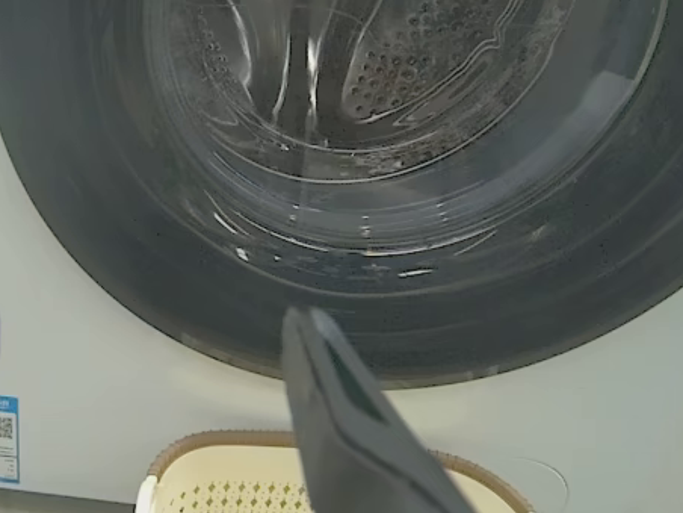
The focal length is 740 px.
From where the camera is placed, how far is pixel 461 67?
1.704 ft

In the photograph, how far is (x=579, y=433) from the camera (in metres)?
0.639

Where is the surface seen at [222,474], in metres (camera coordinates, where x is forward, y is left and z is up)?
(0.586, 0.091, -0.171)

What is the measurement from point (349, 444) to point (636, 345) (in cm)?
55.3

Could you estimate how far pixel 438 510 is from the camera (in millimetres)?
78

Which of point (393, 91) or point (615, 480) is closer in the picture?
point (393, 91)

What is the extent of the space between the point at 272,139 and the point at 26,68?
0.178 m

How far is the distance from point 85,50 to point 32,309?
0.677ft

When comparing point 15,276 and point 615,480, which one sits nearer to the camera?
point 15,276

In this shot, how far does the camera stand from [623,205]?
0.501 m

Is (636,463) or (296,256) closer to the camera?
(296,256)

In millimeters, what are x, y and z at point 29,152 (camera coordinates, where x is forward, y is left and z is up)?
(420, 184, 62)

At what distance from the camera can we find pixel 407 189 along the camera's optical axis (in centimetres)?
54.1

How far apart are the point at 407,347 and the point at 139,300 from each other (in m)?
0.179

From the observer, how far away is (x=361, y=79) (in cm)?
51.2

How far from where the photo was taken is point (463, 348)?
1.732 ft

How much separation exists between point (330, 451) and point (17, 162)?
1.296 feet

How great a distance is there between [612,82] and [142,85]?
0.934 feet

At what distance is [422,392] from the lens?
1.964 ft

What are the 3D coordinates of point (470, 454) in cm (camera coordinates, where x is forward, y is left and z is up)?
(63.9, -9.7, -15.5)

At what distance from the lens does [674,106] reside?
0.479 meters
